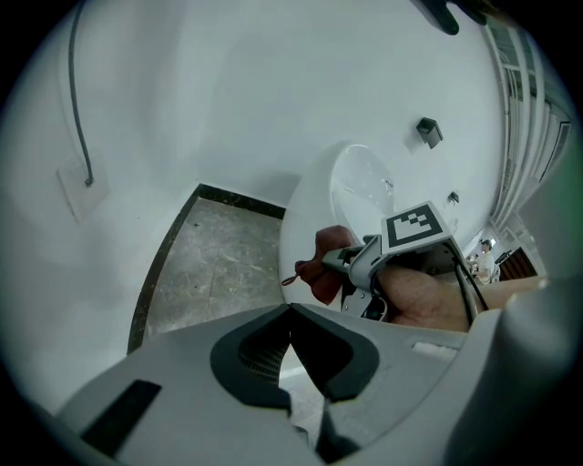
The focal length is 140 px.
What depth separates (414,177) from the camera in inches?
32.15

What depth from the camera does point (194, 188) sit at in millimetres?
605

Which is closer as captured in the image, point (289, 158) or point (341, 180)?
point (341, 180)

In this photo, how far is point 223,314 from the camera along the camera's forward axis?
0.396m

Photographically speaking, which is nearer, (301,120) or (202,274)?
(202,274)

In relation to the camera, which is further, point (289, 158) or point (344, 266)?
point (289, 158)

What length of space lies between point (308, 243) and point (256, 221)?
0.502 m

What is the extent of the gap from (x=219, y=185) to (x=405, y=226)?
823mm

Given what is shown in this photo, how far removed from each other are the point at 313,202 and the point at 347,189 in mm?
124

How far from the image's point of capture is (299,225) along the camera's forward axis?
0.451 meters

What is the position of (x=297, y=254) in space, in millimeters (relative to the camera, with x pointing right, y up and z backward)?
(21, -66, -438)

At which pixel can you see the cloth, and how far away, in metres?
(323, 268), 0.238 metres

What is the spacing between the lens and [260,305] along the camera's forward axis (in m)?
0.480

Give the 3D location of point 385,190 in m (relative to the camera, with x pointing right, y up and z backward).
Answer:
(0.402, 0.184, -0.502)

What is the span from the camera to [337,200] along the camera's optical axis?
337 millimetres

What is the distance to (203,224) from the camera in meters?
0.612

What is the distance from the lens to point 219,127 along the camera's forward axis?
19.80 inches

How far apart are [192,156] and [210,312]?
0.659m
